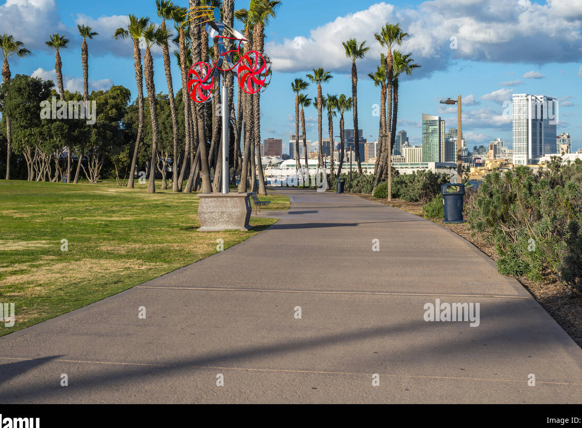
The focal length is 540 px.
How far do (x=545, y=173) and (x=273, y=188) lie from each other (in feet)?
181

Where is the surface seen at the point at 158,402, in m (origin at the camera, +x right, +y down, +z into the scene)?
(-0.95, 1.36, 3.95)

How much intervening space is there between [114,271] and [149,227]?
7.61m

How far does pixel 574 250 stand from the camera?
739 centimetres

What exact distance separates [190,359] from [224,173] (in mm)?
10911

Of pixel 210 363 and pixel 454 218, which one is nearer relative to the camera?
pixel 210 363

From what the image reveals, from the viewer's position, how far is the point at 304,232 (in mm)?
15629

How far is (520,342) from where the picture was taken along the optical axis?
213 inches

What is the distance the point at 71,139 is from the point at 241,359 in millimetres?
51351

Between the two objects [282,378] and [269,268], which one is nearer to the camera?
[282,378]

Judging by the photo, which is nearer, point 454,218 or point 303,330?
point 303,330

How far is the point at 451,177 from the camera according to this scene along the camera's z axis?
30.6m

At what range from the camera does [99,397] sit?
401cm

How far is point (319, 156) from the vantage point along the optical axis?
76.2m

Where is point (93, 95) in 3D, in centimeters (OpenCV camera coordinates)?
(-2604, -1559, 7167)

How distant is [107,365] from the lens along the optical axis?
470 centimetres

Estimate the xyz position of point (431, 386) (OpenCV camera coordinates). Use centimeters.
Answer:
(109, 134, 425)

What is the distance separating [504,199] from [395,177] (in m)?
27.7

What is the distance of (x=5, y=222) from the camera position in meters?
17.4

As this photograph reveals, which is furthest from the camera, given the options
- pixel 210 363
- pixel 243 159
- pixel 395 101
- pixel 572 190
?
pixel 395 101

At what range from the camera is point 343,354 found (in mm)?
5059

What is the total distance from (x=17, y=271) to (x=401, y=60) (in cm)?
4231
